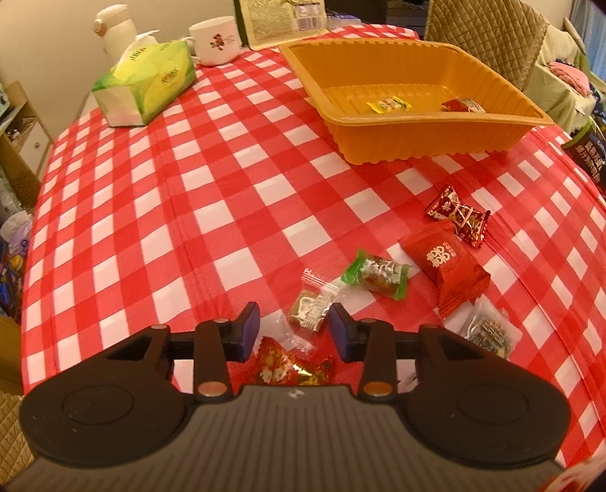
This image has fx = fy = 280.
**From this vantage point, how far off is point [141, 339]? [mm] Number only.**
83

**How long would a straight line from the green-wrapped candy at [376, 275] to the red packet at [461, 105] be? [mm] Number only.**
247

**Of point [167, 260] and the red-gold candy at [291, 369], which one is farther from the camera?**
point [167, 260]

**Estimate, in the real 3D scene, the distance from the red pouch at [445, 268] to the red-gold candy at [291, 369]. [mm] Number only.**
110

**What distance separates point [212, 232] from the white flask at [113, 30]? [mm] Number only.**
432

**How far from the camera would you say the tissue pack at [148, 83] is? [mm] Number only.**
298

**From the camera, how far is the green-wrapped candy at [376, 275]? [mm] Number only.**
171

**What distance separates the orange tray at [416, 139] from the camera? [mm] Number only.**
215

